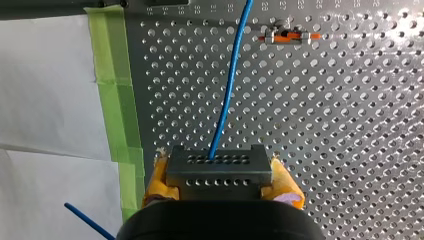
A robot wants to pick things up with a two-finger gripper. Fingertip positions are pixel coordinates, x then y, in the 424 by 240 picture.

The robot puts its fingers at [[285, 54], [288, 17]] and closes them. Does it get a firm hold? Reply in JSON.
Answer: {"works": true}

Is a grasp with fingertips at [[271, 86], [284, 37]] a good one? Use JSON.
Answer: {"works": false, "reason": "finger_hits_object"}

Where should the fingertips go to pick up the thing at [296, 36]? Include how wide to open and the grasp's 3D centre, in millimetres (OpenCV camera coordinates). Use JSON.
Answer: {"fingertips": [[284, 57], [288, 13]], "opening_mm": 32, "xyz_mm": [56, -70, 230]}

